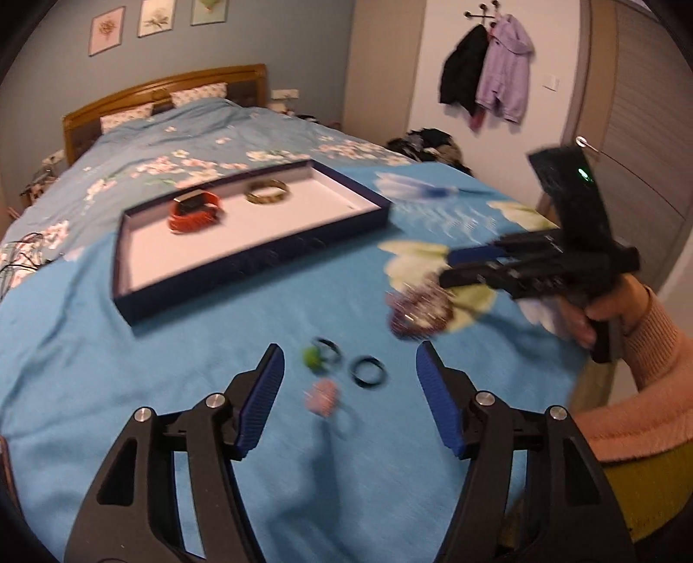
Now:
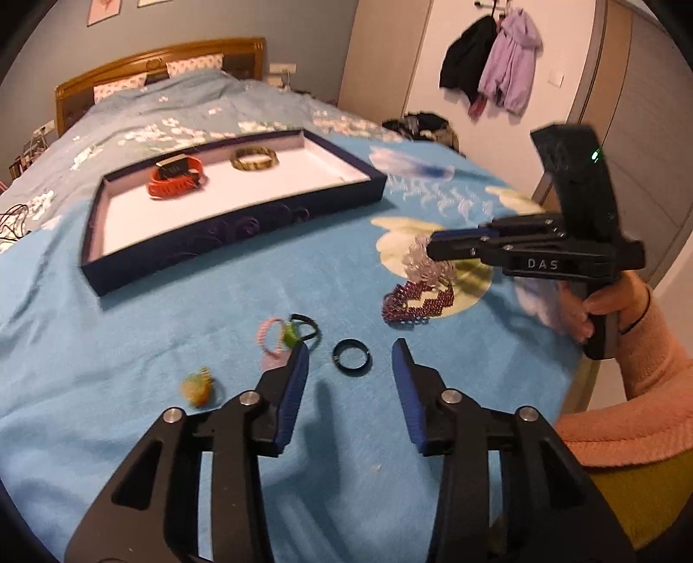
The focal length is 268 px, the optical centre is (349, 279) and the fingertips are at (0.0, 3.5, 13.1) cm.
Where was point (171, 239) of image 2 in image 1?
[197, 273]
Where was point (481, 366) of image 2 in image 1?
[486, 376]
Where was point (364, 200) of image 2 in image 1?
[373, 226]
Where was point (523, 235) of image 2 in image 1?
[526, 253]
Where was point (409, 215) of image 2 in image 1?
[416, 238]
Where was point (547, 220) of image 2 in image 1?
[546, 235]
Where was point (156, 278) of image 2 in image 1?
[184, 307]
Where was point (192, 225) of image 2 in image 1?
[216, 260]
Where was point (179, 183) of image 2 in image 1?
[198, 218]
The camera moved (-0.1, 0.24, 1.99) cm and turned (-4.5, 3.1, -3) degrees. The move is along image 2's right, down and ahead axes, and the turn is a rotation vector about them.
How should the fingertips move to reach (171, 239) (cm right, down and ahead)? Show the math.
In image 1: (197, 273)
Lens distortion: too large to triangulate
Estimated depth ≈ 15.8 cm
Right of the camera ≈ -12.7 cm
Down from the camera ≈ -2.8 cm
From the fingertips = (right, down, depth) - fingertips = (-12.7, -2.8, 15.8) - (0.0, 3.5, 13.1) = (-12.7, -6.3, 2.7) cm
Between the fingers? no
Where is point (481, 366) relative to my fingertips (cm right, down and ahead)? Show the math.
In image 1: (486, 376)
Lens distortion: too large to triangulate
Estimated depth ≈ 15.9 cm
Right of the camera ≈ 9.0 cm
Down from the camera ≈ 5.9 cm
From the fingertips = (right, down, depth) - fingertips = (9.0, 5.9, 15.9) - (0.0, 3.5, 13.1) = (9.0, 2.4, 2.8) cm
Between the fingers? no
